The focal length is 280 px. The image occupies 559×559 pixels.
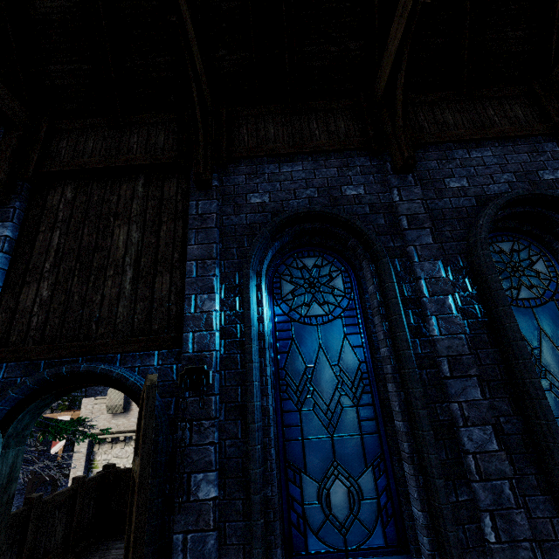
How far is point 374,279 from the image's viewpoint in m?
3.62

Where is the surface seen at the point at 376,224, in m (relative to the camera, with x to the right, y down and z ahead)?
(1.39, -0.79, 3.99)

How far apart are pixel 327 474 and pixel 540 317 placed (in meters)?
3.55

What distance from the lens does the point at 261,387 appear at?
3.17m

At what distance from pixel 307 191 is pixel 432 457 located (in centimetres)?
356

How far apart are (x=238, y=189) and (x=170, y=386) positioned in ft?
9.45

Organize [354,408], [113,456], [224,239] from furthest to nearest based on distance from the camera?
[113,456] > [224,239] > [354,408]

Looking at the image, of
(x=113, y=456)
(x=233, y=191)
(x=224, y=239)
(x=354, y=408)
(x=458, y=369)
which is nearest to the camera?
(x=458, y=369)

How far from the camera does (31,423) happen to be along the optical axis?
3547mm

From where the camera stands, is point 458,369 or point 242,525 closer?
point 242,525

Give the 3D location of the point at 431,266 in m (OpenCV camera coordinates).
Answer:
(1.99, -0.17, 3.66)

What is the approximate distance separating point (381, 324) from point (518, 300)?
2.21m

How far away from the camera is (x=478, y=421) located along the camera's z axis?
9.82 ft

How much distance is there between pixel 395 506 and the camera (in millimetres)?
3121

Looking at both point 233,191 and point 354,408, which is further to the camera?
point 233,191

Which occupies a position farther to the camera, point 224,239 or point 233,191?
point 233,191

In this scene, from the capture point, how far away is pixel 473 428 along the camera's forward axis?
9.75 ft

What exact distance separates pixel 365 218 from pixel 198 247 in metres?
2.40

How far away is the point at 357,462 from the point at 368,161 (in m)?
4.20

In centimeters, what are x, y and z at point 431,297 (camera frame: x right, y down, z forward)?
(191, 22, 351)

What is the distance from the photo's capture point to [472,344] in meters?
3.35

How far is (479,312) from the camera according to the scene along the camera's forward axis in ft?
11.5

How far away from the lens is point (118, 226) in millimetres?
4152
